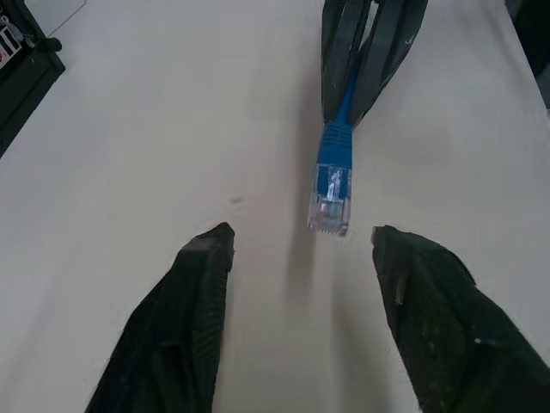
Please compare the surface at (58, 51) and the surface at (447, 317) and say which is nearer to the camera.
the surface at (447, 317)
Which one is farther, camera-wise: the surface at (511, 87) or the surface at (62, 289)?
the surface at (511, 87)
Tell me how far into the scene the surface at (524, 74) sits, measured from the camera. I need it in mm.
~219 millimetres
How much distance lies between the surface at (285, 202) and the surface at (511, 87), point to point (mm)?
~167 millimetres
